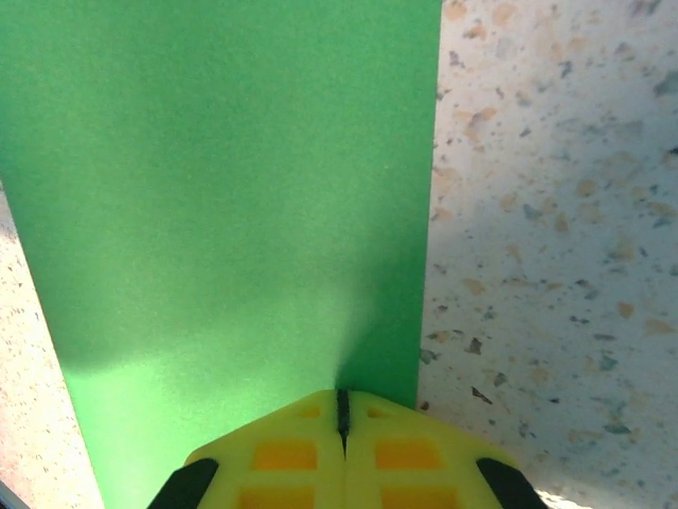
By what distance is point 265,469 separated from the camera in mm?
62

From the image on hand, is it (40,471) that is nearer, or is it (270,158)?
(270,158)

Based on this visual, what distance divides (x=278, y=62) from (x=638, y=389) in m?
0.077

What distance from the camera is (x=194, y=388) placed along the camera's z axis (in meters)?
0.121

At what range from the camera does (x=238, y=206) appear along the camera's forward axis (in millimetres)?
85

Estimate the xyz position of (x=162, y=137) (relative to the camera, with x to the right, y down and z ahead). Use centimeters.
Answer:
(-3.9, -2.6, 9.0)

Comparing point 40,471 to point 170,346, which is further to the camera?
point 40,471

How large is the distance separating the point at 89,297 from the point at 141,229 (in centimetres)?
5.1

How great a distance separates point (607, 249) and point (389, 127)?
0.119 ft

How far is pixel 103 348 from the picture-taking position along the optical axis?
5.77 inches

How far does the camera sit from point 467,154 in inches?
2.47

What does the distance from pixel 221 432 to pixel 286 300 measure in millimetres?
59

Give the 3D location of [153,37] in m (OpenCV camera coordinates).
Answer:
(-0.036, -0.043, 0.080)

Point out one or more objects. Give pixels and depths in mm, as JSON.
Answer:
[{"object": "paper", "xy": [212, 191], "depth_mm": 88}]

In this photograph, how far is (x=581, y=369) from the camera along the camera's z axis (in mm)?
65

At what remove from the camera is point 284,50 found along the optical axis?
0.068m

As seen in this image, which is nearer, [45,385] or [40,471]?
[45,385]

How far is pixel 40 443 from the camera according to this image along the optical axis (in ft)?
0.748
